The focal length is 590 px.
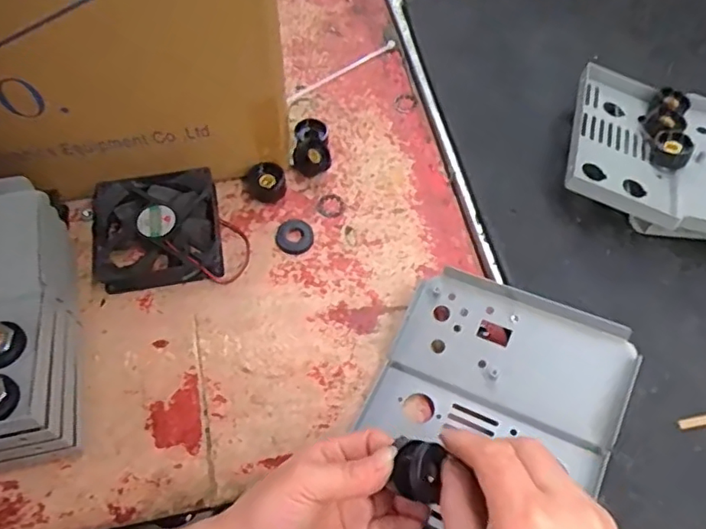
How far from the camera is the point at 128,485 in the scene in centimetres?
40.1

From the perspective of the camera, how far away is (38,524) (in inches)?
15.39

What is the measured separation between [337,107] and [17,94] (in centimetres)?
27.3

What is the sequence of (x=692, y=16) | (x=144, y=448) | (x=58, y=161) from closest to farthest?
1. (x=144, y=448)
2. (x=58, y=161)
3. (x=692, y=16)

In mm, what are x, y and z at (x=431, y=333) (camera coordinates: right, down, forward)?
(58, 51, 436)

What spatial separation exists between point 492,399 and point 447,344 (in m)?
0.05

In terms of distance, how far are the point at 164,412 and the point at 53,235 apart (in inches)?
5.88

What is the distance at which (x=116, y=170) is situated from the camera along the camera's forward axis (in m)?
0.48

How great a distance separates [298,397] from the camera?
1.409 feet

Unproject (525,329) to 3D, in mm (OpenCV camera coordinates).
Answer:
(124, 47, 426)

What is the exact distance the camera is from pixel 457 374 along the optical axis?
16.75 inches

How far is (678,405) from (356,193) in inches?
11.52

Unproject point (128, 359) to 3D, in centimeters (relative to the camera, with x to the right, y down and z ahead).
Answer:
(-16.8, 7.1, 44.3)

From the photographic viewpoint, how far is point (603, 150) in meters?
0.50

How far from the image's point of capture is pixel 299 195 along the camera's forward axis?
51.6cm

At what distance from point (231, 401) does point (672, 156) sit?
1.343 ft

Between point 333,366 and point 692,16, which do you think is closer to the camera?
point 333,366

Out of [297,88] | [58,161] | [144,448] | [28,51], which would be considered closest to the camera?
[28,51]

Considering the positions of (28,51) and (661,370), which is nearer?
(28,51)

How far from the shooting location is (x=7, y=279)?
0.39m

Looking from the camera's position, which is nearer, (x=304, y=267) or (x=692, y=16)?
(x=304, y=267)

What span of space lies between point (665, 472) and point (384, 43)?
0.46m

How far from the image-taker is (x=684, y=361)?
1.370ft
